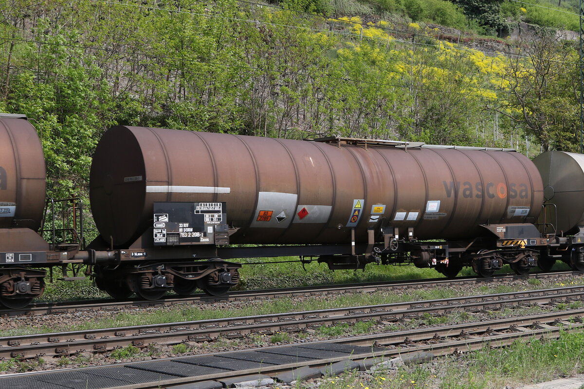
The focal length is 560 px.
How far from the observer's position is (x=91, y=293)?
52.0 ft

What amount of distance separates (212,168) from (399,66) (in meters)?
26.1

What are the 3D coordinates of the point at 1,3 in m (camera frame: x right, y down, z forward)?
(-11.61, -7.64, 22.28)

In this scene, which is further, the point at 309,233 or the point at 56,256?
the point at 309,233

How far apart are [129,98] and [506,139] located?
35.8 meters

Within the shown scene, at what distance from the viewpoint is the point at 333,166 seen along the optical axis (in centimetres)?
1548

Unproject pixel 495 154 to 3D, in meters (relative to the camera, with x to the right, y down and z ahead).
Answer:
(7.08, -1.40, 19.42)

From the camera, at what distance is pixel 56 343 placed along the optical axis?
8430 millimetres

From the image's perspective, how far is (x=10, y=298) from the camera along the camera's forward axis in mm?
11805

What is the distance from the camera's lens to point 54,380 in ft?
20.9

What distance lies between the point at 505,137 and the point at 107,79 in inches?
1392

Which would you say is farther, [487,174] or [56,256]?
[487,174]

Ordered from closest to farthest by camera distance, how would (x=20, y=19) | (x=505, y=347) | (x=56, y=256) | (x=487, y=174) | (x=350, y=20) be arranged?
1. (x=505, y=347)
2. (x=56, y=256)
3. (x=487, y=174)
4. (x=20, y=19)
5. (x=350, y=20)

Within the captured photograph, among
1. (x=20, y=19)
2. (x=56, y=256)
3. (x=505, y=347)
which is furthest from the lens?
(x=20, y=19)

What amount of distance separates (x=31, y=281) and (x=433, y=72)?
31675 mm

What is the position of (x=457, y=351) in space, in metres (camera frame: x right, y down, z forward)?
(2.54, 2.42, 8.55)

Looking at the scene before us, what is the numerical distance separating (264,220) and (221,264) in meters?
1.58

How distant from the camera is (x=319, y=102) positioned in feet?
102

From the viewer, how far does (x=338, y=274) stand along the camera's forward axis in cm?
2003

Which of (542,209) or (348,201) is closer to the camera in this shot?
(348,201)

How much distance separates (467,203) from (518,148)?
29525 millimetres

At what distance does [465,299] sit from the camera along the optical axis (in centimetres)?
1420

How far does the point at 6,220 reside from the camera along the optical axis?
11656 millimetres
